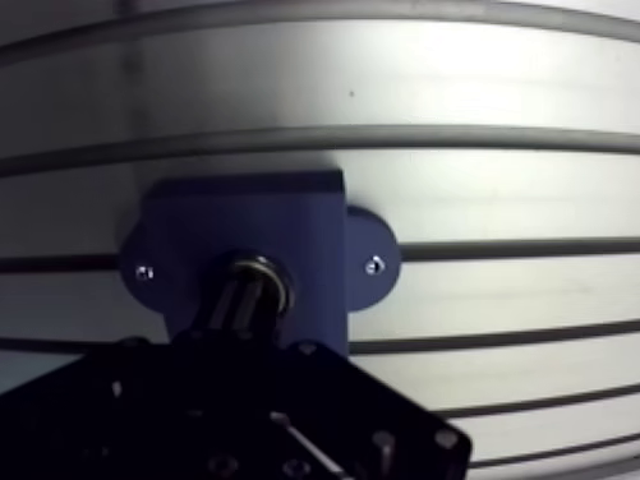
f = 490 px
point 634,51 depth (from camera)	16.2 cm
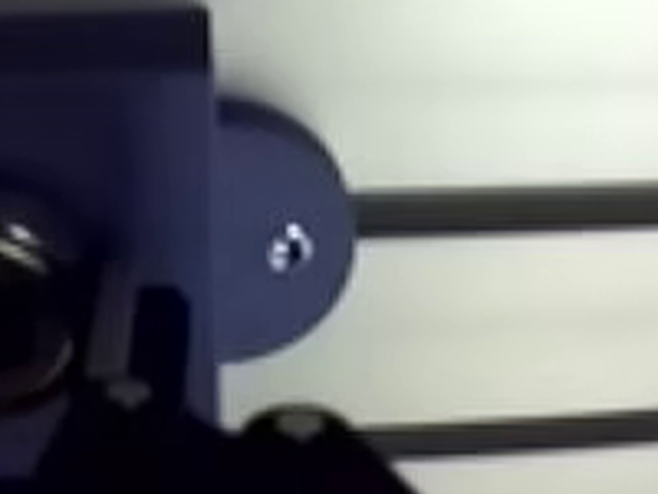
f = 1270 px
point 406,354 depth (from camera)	22.7 cm
